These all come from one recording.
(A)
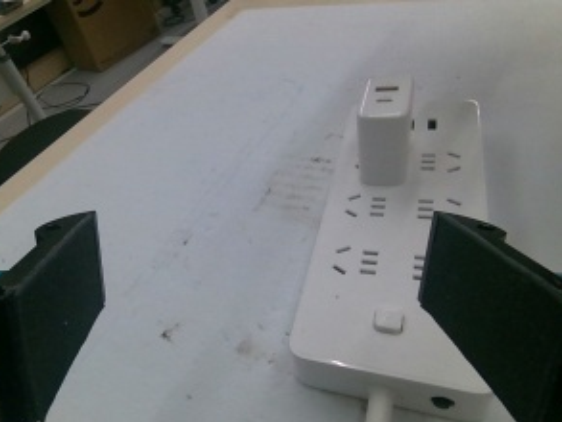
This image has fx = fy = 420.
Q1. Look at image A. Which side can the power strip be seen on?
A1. right

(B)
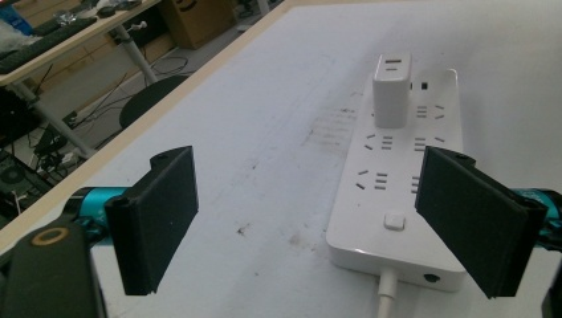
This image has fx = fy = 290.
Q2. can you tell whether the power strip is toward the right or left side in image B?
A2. right

